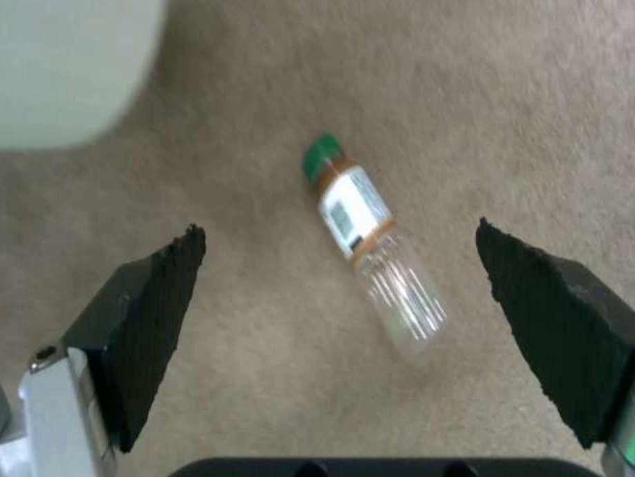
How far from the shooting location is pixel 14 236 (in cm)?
36.1

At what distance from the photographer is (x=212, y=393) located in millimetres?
312

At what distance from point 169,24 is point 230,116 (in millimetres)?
118

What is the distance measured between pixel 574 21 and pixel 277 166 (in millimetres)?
317

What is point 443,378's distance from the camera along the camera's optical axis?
294 mm

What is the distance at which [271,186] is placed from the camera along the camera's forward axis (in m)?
0.339

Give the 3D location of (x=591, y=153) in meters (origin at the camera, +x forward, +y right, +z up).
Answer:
(0.314, 0.255, 0.060)

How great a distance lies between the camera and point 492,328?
0.297m

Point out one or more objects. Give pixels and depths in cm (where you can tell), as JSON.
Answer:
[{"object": "small clear bottle", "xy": [373, 249]}, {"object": "blurred pale rounded form", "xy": [60, 59]}, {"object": "floor", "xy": [521, 108], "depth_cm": 32.7}, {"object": "green cap", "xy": [320, 153], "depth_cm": 30.4}]

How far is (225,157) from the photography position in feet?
1.148

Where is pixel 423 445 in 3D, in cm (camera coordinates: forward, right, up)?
(28.7, 9.0, -13.3)

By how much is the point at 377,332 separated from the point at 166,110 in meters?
0.284

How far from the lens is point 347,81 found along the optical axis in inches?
13.79

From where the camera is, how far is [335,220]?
0.283 meters

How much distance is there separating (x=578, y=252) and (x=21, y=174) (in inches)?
22.48
